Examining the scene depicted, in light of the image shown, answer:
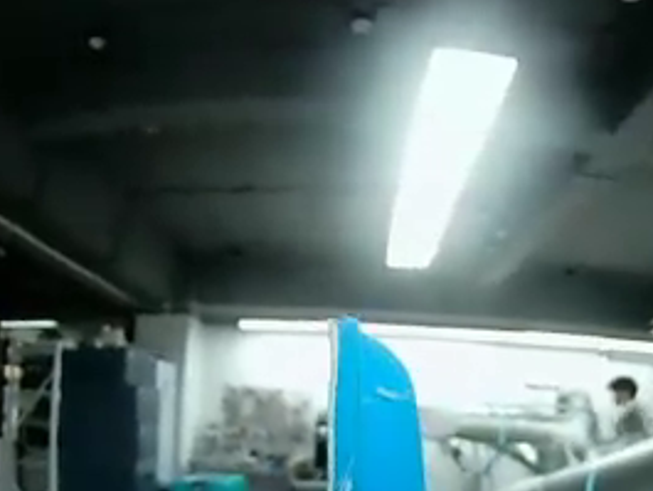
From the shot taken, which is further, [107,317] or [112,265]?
[107,317]

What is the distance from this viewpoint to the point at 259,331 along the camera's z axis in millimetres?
5114

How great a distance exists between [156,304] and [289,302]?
136.4 cm

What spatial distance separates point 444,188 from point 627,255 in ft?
7.845

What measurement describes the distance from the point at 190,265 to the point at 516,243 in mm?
3268

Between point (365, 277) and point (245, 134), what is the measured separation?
6.964 ft

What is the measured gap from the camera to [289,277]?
514.7 cm

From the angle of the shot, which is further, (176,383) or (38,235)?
(176,383)

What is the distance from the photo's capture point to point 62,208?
12.517ft

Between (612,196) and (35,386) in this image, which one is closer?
(612,196)

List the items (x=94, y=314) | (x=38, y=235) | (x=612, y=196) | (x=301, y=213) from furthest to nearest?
(x=94, y=314) > (x=301, y=213) > (x=38, y=235) > (x=612, y=196)

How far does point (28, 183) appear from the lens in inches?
137.38

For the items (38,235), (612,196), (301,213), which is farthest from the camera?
(301,213)

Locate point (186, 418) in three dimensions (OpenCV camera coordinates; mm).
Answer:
(-1394, 1599, 4732)

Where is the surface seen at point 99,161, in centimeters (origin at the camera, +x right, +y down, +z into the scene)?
(-179.7, -75.6, 388.4)

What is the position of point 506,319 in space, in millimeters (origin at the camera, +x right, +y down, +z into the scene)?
(1691, 660, 4679)

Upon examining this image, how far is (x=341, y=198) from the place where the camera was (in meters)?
4.092

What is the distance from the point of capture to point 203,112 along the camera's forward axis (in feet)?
10.242

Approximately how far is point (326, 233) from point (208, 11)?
251.0 cm

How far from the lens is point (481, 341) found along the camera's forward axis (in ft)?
15.759

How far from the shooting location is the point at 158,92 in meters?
3.000

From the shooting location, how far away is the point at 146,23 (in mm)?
2583

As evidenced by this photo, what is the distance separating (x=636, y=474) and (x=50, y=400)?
167.65 inches
